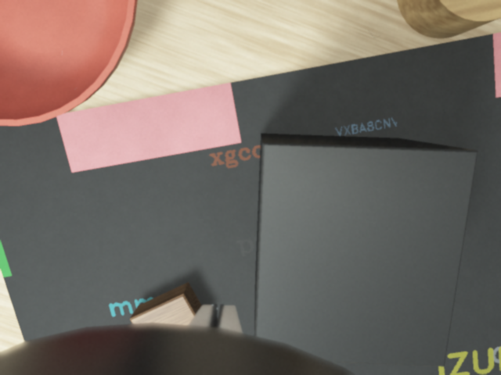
The side-to-side move that centers the gripper on the box at column 360, row 245 is 5.4 cm right.
The side-to-side move that centers the gripper on the spot at column 392, row 33 is 9.1 cm right.
The side-to-side move that centers the gripper on the block at column 169, row 308 is 4.5 cm left.
The side-to-side move that centers the gripper on the spot at column 384, row 155 is 6.1 cm right.
The side-to-side move that centers the gripper on the spot at column 318, row 104 is 4.8 cm right.
